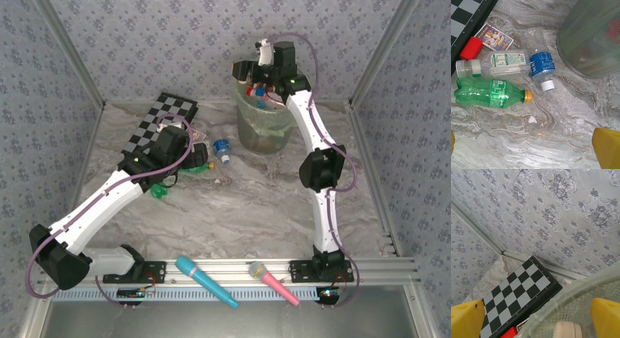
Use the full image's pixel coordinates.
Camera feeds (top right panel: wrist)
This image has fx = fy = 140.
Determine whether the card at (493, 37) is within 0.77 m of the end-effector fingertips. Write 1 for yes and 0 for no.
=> 1
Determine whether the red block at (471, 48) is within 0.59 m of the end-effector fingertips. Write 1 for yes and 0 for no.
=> 1
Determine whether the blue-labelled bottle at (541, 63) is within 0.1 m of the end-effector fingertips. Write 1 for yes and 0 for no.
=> 0
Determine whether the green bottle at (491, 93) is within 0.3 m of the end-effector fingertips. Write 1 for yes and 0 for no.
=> 1
